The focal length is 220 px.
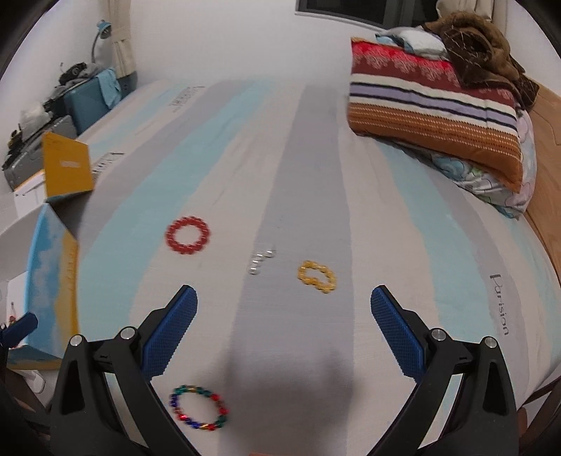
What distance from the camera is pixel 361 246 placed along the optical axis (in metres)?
0.337

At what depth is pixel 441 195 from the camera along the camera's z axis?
484mm

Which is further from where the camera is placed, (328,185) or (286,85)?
(286,85)

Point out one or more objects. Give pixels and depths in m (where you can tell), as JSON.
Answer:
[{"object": "red bracelet", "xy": [187, 234]}, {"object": "yellow bracelet", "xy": [316, 276]}, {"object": "striped bedsheet", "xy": [315, 140], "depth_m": 0.582}, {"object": "multicolour bracelet", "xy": [198, 408]}]

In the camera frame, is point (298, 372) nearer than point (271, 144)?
Yes

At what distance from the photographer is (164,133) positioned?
1.859 ft

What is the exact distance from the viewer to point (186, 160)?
466 millimetres

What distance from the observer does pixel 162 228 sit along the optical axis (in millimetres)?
322

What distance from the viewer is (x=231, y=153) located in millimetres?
495

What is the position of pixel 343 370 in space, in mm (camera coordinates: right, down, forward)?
(67, 169, 211)

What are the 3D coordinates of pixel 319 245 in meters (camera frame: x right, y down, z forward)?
(0.050, 0.026, 0.331)

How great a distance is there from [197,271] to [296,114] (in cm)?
64.1

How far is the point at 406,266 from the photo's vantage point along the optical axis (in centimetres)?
31.6

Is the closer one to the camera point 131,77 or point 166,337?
point 166,337

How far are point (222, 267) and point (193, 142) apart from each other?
16.44 inches

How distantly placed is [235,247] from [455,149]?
679 mm

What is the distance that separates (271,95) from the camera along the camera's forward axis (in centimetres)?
78.5

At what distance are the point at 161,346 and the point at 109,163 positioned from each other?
0.650 m
